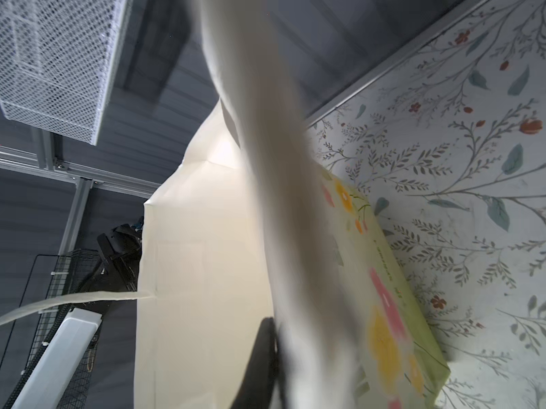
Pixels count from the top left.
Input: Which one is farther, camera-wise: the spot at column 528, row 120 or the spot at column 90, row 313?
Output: spot at column 90, row 313
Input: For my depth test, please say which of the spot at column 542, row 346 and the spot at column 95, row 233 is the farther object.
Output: spot at column 95, row 233
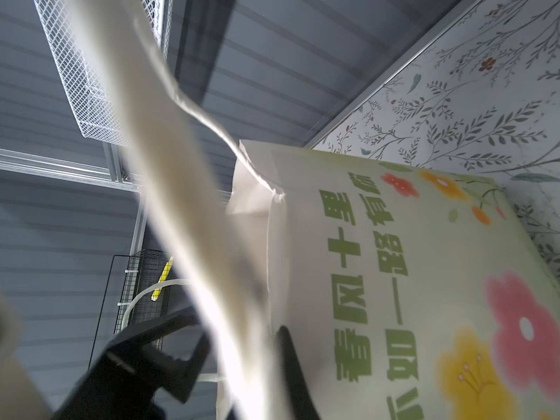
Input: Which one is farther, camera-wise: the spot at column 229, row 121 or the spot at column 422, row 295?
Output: spot at column 229, row 121
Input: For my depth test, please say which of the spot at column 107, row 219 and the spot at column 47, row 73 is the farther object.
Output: spot at column 107, row 219
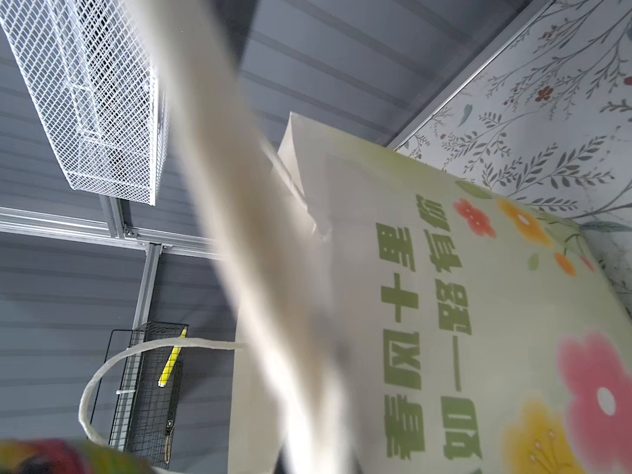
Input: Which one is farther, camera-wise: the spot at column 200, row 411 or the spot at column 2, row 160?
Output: spot at column 200, row 411
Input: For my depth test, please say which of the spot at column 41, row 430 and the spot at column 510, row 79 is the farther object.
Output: spot at column 41, row 430
